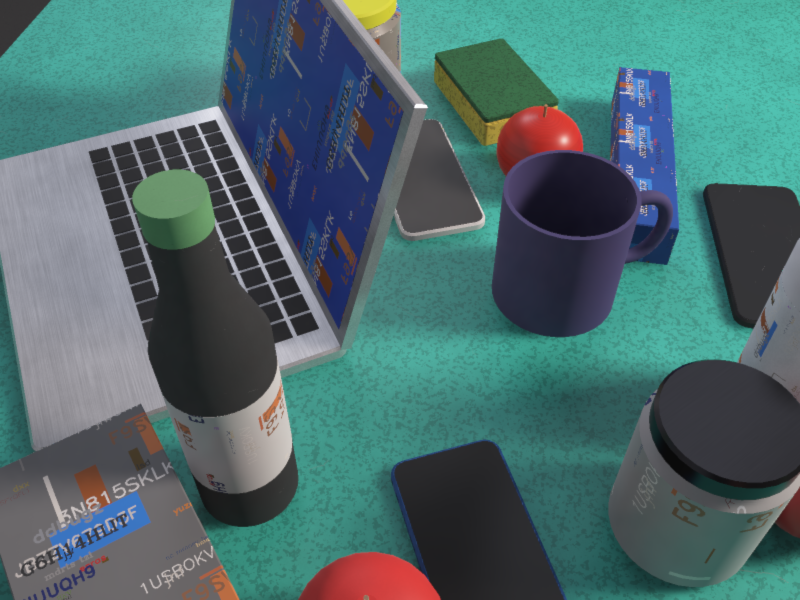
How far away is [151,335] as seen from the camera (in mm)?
387

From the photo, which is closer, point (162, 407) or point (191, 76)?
point (162, 407)

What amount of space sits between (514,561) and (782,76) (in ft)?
1.901

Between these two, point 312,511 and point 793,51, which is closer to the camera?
point 312,511

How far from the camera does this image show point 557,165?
575 millimetres

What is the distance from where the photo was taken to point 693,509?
1.309 ft

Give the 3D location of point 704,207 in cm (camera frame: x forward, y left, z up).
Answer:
(67.0, -24.7, 7.5)

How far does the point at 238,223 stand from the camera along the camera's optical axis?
0.639 metres

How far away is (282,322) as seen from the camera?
572 millimetres

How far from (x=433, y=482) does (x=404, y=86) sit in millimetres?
231

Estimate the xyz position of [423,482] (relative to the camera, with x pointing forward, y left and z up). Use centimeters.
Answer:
(49.5, -1.4, -10.9)

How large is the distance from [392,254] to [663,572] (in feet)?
0.985

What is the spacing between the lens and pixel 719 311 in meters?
0.596

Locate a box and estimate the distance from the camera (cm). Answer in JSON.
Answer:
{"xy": [646, 147], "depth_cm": 66.1}

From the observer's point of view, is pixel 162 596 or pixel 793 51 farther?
pixel 793 51

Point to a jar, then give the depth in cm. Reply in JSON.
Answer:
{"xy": [706, 472], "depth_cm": 38.3}

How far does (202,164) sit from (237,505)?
12.94 inches

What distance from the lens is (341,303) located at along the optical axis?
0.549 meters

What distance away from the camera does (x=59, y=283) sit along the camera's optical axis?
599 millimetres
